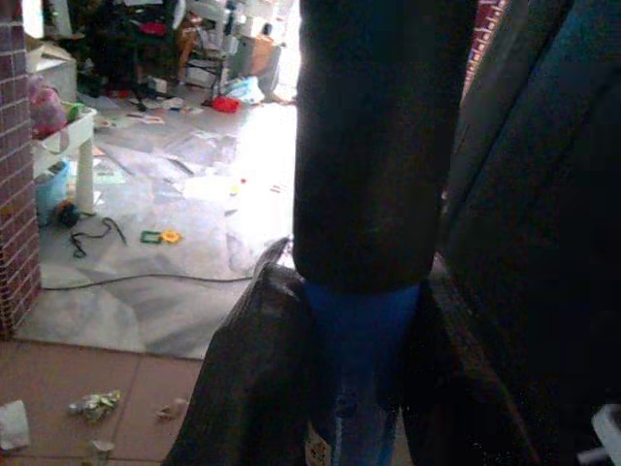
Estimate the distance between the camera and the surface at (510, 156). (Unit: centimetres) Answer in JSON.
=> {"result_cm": 82.5}
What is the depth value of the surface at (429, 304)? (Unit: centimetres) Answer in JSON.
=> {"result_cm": 6.8}
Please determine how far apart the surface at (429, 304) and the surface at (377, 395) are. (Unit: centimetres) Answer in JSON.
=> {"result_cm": 2.1}
